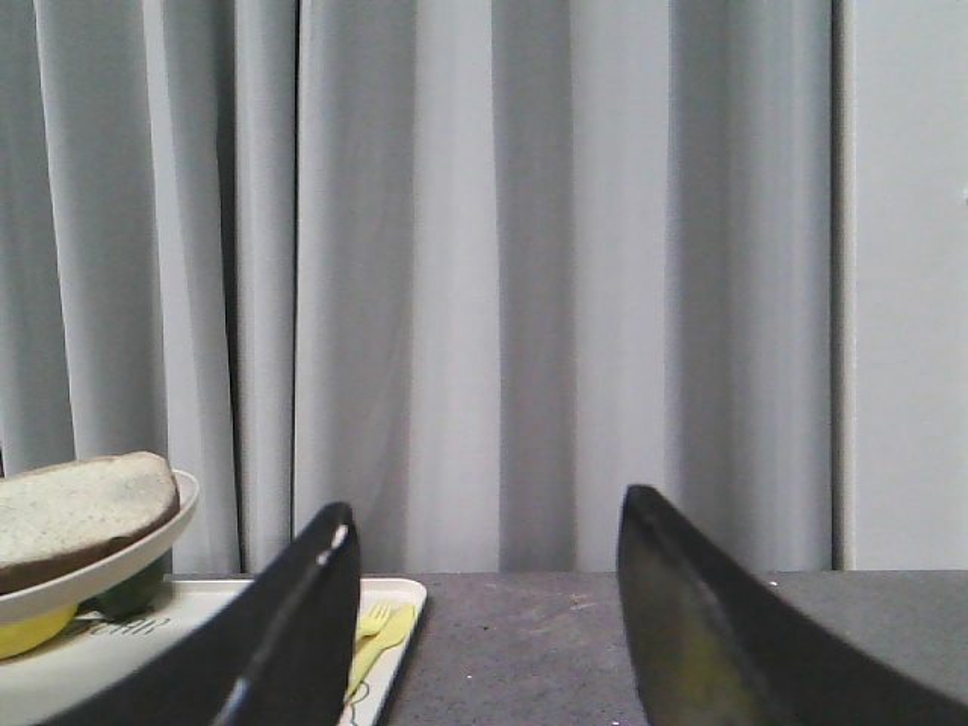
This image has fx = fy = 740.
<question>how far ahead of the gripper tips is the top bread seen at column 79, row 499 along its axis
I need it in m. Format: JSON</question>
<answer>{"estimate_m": 0.311}</answer>
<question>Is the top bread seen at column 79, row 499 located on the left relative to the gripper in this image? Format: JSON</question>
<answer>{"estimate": true}</answer>
